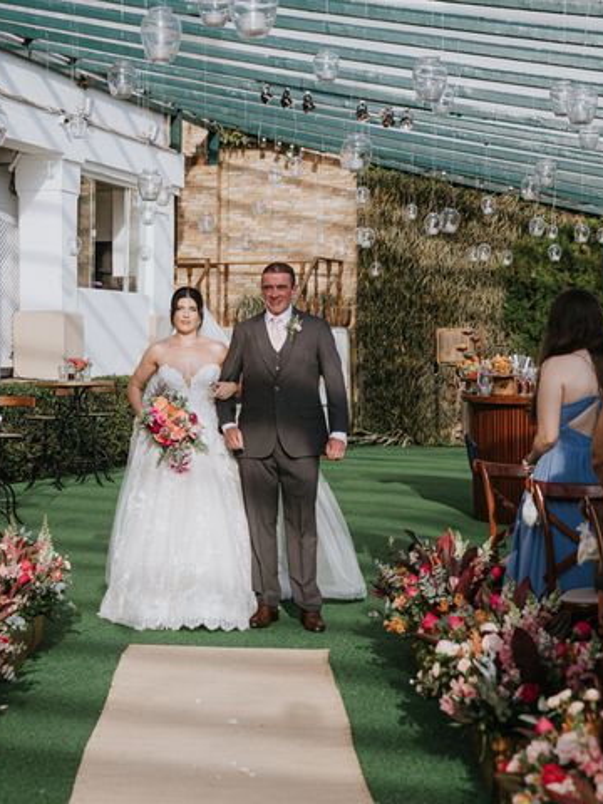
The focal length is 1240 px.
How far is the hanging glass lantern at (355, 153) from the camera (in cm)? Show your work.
Edge pixels: (357, 132), (357, 173)
True span ~ 38.6 cm
Apparent span = 173 - 132 = 41 px
Distance from the camera = focal length * true span / apparent span = 1240 * 38.6 / 41 = 1167.4 cm
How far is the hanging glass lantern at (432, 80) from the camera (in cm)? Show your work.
Edge pixels: (428, 56), (428, 104)
True span ~ 31.6 cm
Apparent span = 104 - 56 = 48 px
Distance from the camera = focal length * true span / apparent span = 1240 * 31.6 / 48 = 816.3 cm
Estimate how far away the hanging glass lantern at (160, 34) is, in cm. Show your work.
Edge pixels: (160, 5), (160, 63)
True span ~ 30.8 cm
Apparent span = 63 - 5 = 58 px
Distance from the camera = focal length * true span / apparent span = 1240 * 30.8 / 58 = 658.5 cm
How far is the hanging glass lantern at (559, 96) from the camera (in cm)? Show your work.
Edge pixels: (562, 80), (556, 116)
True span ~ 23.0 cm
Apparent span = sqrt((562 - 556)**2 + (116 - 80)**2) = 36 px
Distance from the camera = focal length * true span / apparent span = 1240 * 23.0 / 36 = 792.2 cm
